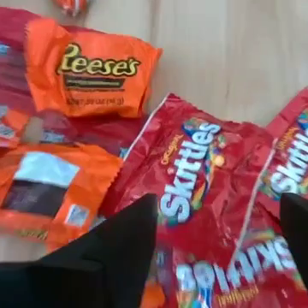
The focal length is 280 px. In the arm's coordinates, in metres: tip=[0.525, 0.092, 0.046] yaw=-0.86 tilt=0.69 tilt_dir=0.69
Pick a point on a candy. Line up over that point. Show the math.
Candy: pixel (200, 171)
Spot straight below the gripper: (214, 210)
Gap right in the picture ≈ -0.007 m
Gap up in the picture ≈ 0.019 m
Picture right, in the arm's axes = (cos(yaw), sin(yaw)) = (cos(-0.86), sin(-0.86)) = (0.652, -0.758)
Picture up, in the arm's axes = (-sin(yaw), cos(yaw)) = (0.758, 0.652)
Move = gap right × picture right + gap up × picture up = -0.007 × (0.652, -0.758) + 0.019 × (0.758, 0.652) = (0.010, 0.018) m
New position = tip + move = (0.525, 0.092) + (0.010, 0.018) = (0.535, 0.110) m
Length of the move = √(0.010² + 0.018²) = 0.021 m
Lined up before moving (within 0.02 m)? 0.021 ≥ 0.02, so no
